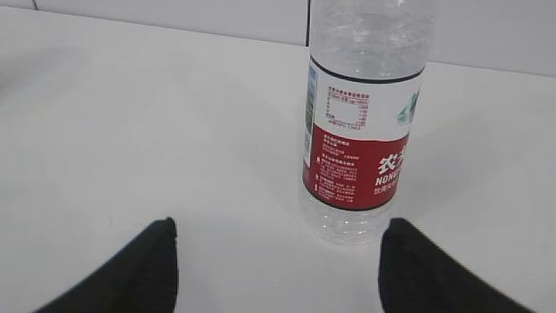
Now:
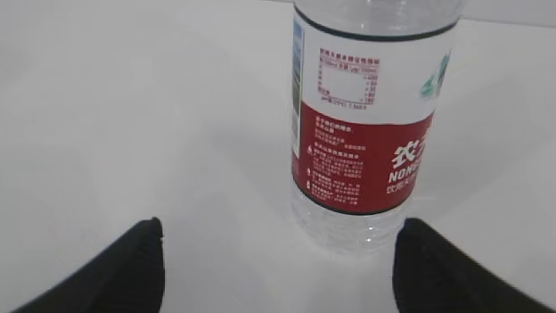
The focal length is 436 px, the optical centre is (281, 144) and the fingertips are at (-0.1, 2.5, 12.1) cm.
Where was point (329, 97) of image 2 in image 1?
[334, 120]
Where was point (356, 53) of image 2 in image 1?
[353, 90]
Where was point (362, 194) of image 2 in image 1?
[356, 194]
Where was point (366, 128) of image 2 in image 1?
[360, 143]
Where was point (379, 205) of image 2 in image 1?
[369, 203]
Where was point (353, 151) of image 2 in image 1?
[350, 160]
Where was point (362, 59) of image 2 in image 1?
[357, 94]
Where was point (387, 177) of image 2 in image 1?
[374, 180]
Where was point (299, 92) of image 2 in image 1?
[312, 116]
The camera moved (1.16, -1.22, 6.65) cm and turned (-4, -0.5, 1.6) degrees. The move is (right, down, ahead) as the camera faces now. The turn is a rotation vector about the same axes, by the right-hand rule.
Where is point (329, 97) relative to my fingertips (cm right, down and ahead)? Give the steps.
Same point in image 1: (334, 120)
Lens distortion: small
Without the rotation = (334, 120) rotated by (4, 0.5, -1.6) degrees = (337, 88)
Parallax in y = 88 − 97 = -9 px, too small to triangulate
Depth ≈ 16.9 cm
Right of the camera = (x − centre x) × depth ÷ focal length = (329 − 281) × 16.9 ÷ 436 = 1.9 cm
Down from the camera = (y − centre y) × depth ÷ focal length = (97 − 144) × 16.9 ÷ 436 = -1.8 cm
From the fingertips = (right, down, depth) − fingertips = (1.9, -1.8, 16.9) − (-0.1, 2.5, 12.1) = (2.0, -4.3, 4.8) cm
Would closing now pinch that exact spot? no
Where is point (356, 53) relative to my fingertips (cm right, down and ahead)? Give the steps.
Same point in image 1: (353, 90)
Lens distortion: small
Without the rotation = (353, 90) rotated by (4, 0.5, -1.6) degrees = (356, 57)
Parallax in y = 57 − 53 = 4 px, too small to triangulate
Depth ≈ 15.2 cm
Right of the camera = (x − centre x) × depth ÷ focal length = (356 − 281) × 15.2 ÷ 436 = 2.6 cm
Down from the camera = (y − centre y) × depth ÷ focal length = (53 − 144) × 15.2 ÷ 436 = -3.2 cm
From the fingertips = (right, down, depth) − fingertips = (2.6, -3.2, 15.2) − (-0.1, 2.5, 12.1) = (2.7, -5.7, 3.1) cm
Would closing now pinch that exact spot? no
